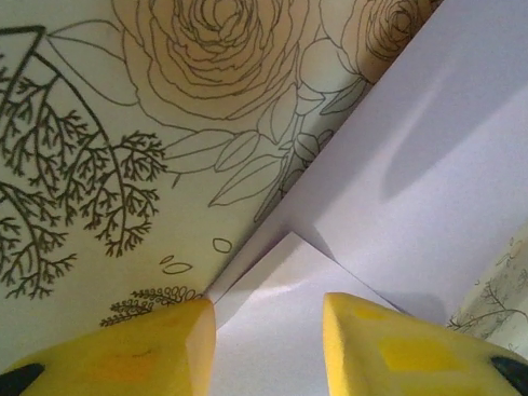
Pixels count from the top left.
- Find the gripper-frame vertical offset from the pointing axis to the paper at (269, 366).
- down: 23 millimeters
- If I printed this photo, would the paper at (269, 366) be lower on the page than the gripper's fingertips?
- yes
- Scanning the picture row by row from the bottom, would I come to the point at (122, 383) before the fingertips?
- yes
